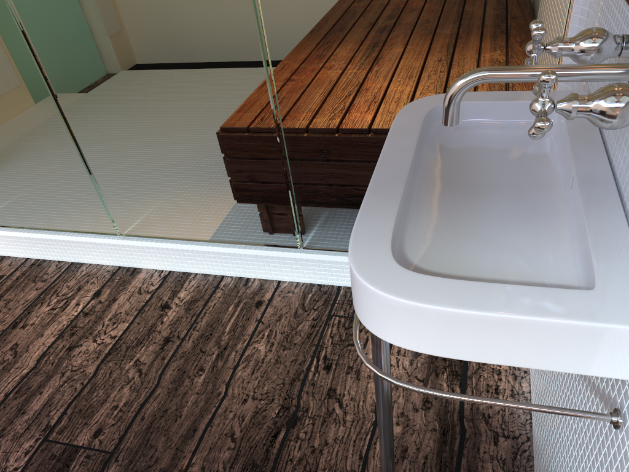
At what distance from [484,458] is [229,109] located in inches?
43.7

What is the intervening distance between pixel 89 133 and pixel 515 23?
1.24 metres

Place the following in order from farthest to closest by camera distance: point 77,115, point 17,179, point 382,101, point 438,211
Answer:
point 17,179 > point 77,115 > point 382,101 > point 438,211

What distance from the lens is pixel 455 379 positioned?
4.85 feet

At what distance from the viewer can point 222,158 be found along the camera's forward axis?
1615 millimetres

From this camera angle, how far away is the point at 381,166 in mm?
850

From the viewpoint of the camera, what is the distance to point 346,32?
4.20ft

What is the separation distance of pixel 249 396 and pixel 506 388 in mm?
693

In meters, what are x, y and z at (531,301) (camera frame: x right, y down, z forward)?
(0.23, 0.05, 0.58)

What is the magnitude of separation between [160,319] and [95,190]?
0.49 meters

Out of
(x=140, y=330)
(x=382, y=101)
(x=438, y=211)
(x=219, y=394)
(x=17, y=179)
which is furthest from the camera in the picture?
(x=17, y=179)

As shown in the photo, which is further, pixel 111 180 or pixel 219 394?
pixel 111 180

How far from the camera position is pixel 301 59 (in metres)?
1.35

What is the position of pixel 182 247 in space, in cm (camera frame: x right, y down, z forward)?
(-46, -4, 190)

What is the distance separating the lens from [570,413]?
648 millimetres

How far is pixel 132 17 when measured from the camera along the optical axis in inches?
54.7

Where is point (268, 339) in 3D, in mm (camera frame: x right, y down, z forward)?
(-140, 251, 1669)

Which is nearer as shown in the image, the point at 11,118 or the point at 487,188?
the point at 487,188

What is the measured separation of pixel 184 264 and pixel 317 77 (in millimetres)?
894

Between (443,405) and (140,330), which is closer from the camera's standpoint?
(443,405)

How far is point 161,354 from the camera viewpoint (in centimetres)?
167

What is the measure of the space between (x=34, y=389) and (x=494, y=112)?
4.81ft

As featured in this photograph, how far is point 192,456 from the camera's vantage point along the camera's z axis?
1385 millimetres
